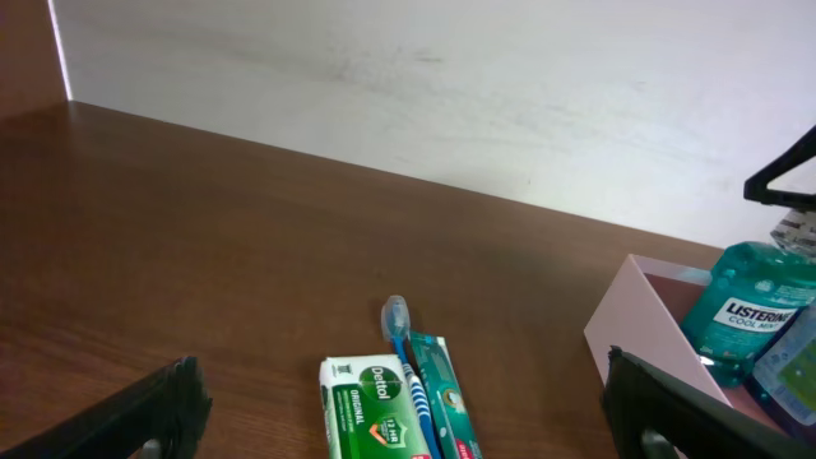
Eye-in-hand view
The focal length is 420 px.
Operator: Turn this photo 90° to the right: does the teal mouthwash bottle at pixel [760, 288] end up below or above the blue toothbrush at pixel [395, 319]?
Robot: Below
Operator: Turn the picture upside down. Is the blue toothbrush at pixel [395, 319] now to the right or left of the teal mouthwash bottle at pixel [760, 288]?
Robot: Right
